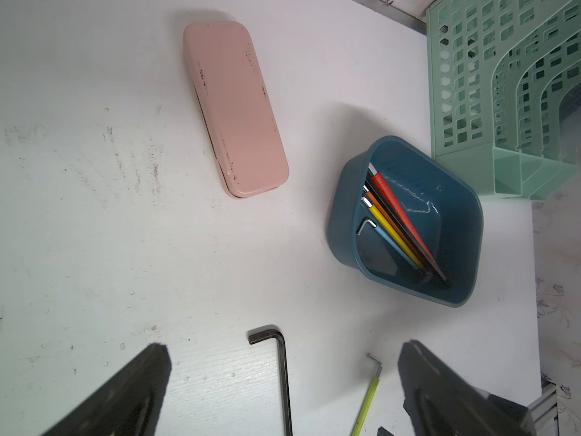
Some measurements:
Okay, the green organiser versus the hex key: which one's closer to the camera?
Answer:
The hex key, it seems.
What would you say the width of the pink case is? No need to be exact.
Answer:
Just about 7 centimeters.
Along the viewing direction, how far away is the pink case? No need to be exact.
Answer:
Depth: 24 centimeters.
